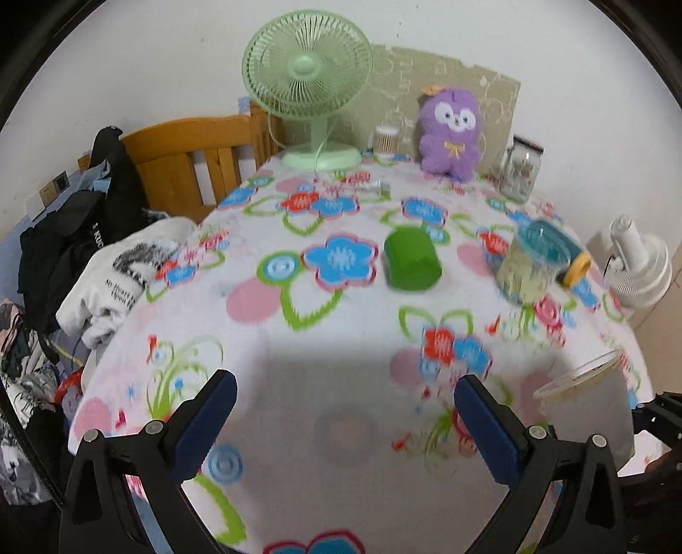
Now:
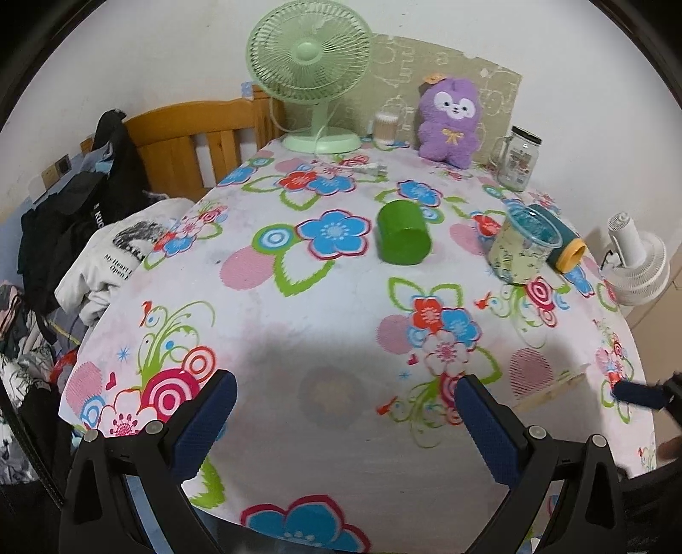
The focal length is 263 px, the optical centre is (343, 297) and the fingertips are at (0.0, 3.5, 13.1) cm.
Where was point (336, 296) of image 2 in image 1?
[346, 329]
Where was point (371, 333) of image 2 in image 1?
[383, 368]
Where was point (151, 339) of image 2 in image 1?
[159, 377]
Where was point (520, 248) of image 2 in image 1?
[530, 270]
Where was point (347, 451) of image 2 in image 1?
[364, 487]
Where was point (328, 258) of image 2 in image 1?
[336, 288]
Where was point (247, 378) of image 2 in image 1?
[260, 417]
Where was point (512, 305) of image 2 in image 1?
[521, 328]
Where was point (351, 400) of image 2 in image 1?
[366, 438]
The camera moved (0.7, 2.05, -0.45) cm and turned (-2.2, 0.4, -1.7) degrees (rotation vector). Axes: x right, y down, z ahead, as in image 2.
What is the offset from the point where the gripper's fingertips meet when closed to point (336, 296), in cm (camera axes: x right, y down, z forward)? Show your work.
In image 1: (346, 329)
Lens distortion: small
Corrected for the turn = (346, 329) rotated by (2.2, -0.4, 1.7) degrees = (343, 319)
Parallax in y = 319 - 296 = 23 px
Pixels from centre = 319 - 297 = 22 px
Depth = (focal length * move down - pixels from centre * move ahead) / parallax = (263 * 2.05 - 22 * (-0.45)) / 23 = (539.15 - (-9.9)) / 23 = 549.05 / 23 = 23.9 cm
Right of the camera = (x - centre x) * depth / focal length = (336 - 343) * 23.9 / 263 = -0.6 cm
Down from the camera = (y - centre y) * depth / focal length = (296 - 297) * 23.9 / 263 = -0.1 cm
Offset = (right, down, depth) - fingertips = (-0.6, -0.1, 23.9) - (0.0, 3.5, 13.1) = (-0.6, -3.6, 10.8) cm
Is that point where the fingertips would close? no
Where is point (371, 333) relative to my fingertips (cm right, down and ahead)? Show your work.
In image 1: (383, 368)
Lens distortion: too large to triangulate
Depth by eye ≈ 20.9 cm
Right of the camera = (x - centre x) * depth / focal length = (371 - 343) * 20.9 / 263 = 2.2 cm
Down from the camera = (y - centre y) * depth / focal length = (333 - 297) * 20.9 / 263 = 2.9 cm
Offset = (right, down, depth) - fingertips = (2.2, 2.9, 20.9) - (0.0, 3.5, 13.1) = (2.2, -0.6, 7.8) cm
Is that point where the fingertips would close? no
